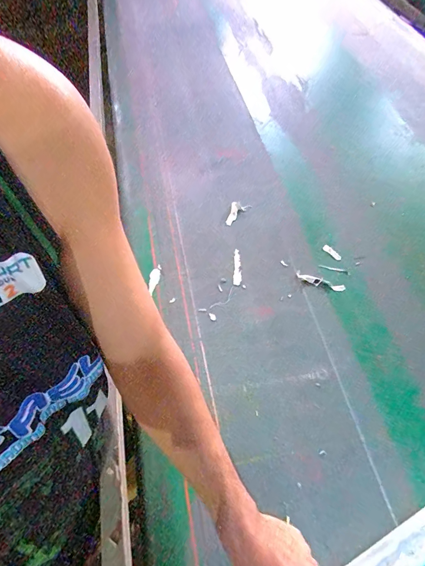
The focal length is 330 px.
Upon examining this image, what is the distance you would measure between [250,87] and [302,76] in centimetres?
23.0

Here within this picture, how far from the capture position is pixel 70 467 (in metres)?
0.39

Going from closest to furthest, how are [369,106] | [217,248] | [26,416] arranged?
[26,416]
[217,248]
[369,106]

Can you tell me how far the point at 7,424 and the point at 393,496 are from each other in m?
0.51

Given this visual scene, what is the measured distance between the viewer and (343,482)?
0.48 meters

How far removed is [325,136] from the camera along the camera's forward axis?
3.737 ft

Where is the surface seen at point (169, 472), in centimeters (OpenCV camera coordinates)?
(-6.2, 27.4, 47.8)

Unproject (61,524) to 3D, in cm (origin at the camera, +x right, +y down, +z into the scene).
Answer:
(-18.7, 30.0, 41.2)

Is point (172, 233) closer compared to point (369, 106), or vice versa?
point (172, 233)

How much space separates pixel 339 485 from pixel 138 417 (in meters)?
0.31

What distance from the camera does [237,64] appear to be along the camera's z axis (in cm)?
104.5

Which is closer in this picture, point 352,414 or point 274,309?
point 352,414

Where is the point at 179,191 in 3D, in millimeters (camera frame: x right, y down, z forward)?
(-79, -217, 787)

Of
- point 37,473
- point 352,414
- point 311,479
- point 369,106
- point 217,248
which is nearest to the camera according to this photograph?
point 37,473

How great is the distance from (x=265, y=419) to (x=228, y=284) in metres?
0.25

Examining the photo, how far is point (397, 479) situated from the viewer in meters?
0.49

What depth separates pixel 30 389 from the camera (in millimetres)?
288

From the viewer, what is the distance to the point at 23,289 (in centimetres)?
23.3

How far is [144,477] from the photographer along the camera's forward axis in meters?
0.48

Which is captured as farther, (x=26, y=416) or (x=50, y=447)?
(x=50, y=447)

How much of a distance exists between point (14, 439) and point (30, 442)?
20 mm

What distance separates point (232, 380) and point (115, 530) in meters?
0.26

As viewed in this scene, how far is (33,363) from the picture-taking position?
0.28 metres
